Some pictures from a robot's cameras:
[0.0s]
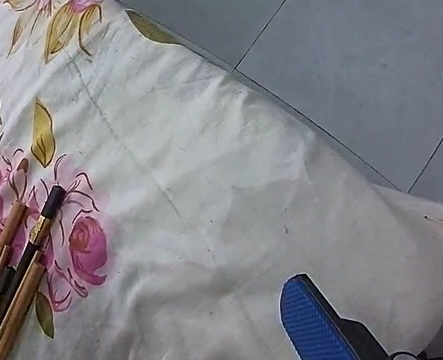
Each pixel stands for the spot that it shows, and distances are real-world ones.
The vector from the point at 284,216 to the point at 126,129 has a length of 10.5 cm.
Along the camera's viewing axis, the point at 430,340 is 15.2 cm out.
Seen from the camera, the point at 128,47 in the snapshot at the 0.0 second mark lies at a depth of 23.7 cm.
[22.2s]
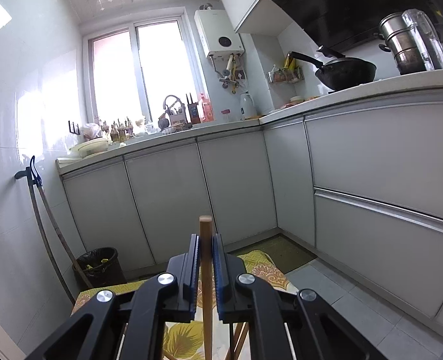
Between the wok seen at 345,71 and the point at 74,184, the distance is 144.7 cm.
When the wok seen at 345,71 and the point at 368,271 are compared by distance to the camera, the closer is the point at 368,271.
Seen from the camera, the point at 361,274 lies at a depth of 58.4 cm.
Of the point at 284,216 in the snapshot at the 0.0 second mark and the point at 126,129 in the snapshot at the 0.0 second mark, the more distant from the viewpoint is the point at 126,129 in the snapshot at the 0.0 second mark.
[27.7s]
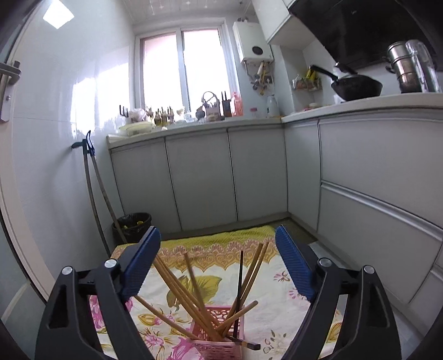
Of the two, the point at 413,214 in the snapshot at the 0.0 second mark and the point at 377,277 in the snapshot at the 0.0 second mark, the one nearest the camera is the point at 377,277 in the snapshot at the 0.0 second mark.
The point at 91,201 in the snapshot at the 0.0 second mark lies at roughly 22.6 cm from the camera.
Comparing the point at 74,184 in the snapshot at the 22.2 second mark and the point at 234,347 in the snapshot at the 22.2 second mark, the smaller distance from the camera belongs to the point at 234,347 in the snapshot at the 22.2 second mark.
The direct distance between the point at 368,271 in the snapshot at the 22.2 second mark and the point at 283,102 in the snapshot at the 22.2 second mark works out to 129.5 cm.
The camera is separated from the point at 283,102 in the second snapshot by 142.6 cm.
